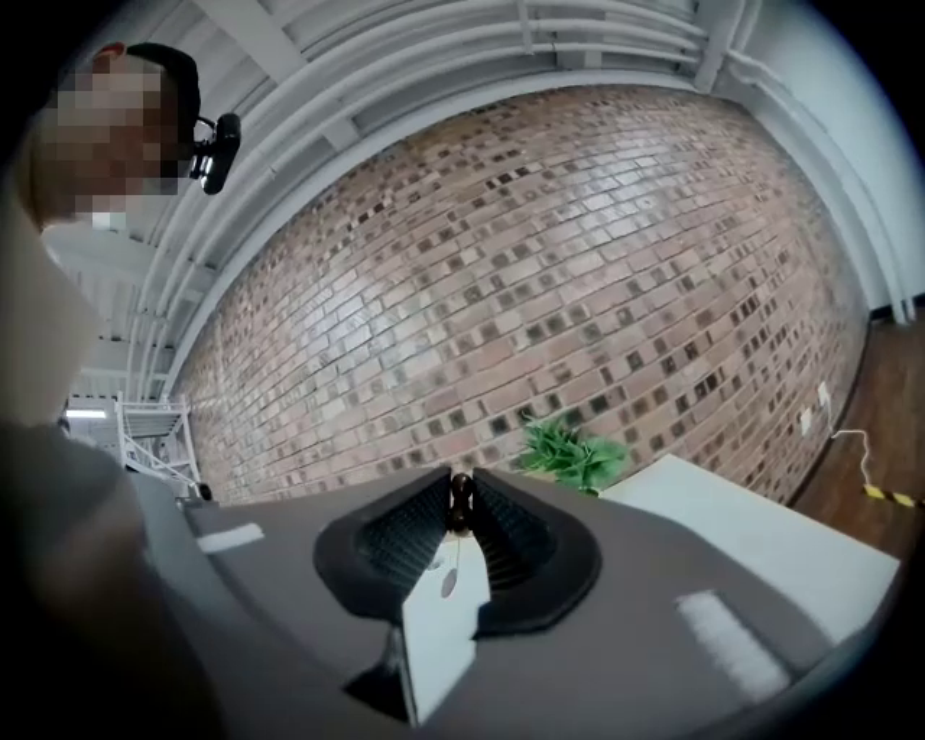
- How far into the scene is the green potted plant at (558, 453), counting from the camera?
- 39.1cm.
